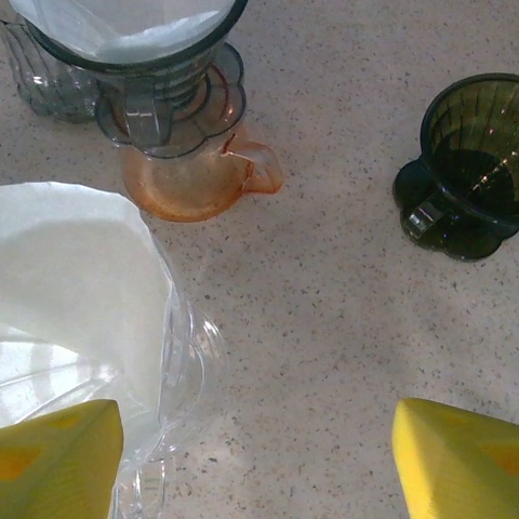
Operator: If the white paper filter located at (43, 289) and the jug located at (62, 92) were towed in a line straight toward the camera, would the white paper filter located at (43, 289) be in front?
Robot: yes
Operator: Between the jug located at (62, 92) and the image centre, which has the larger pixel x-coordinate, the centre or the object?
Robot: the centre
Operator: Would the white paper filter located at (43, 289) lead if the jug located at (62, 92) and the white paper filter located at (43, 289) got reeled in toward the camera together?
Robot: yes
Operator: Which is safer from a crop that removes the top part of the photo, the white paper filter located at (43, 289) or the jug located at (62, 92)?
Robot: the white paper filter
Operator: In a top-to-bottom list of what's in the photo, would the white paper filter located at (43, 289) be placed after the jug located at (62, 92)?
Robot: yes
